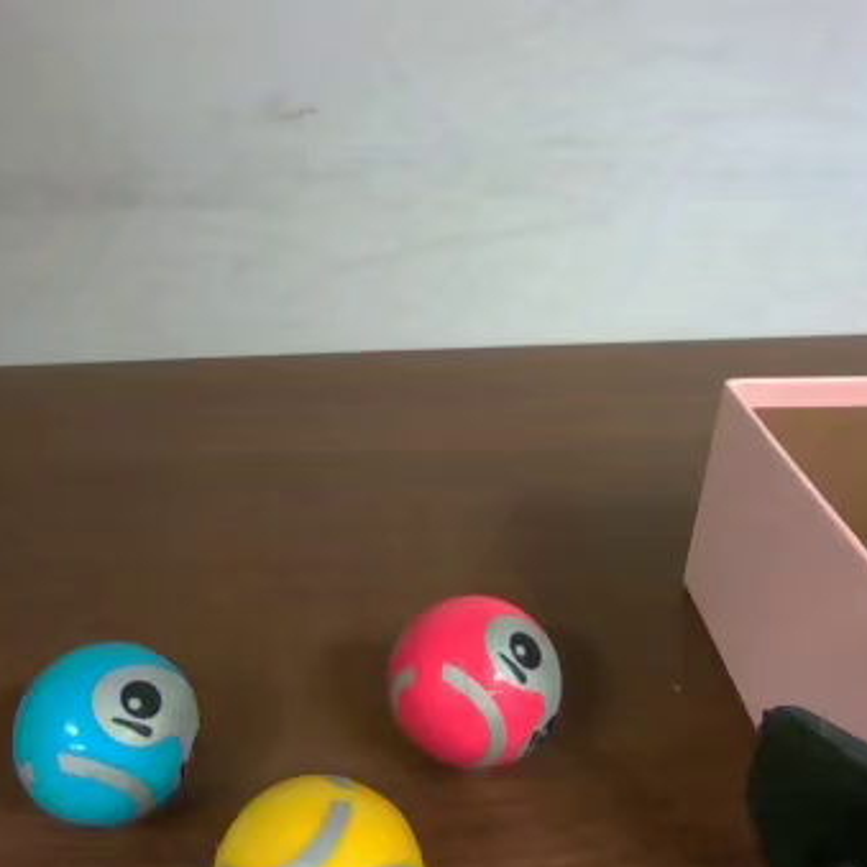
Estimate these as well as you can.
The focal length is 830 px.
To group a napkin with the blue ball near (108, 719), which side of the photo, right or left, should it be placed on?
Left.

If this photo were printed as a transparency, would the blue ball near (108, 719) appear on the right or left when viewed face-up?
Left.

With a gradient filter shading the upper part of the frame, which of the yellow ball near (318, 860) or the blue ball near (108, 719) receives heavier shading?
The blue ball.

